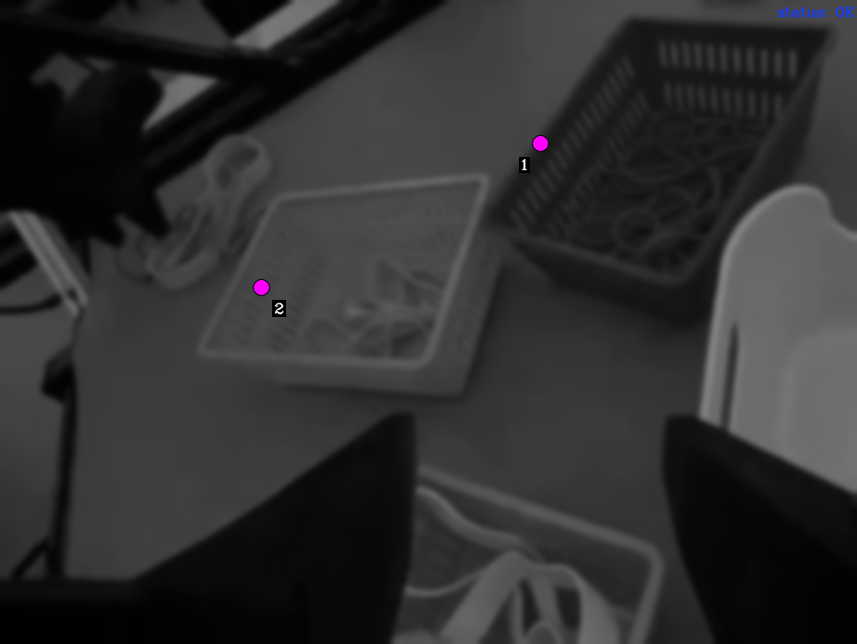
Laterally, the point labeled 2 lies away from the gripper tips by 143 mm to the left.
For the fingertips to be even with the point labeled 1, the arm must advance 258 mm.
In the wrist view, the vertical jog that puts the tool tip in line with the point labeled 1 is 20 mm up.
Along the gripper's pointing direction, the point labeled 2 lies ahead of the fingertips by 286 mm.
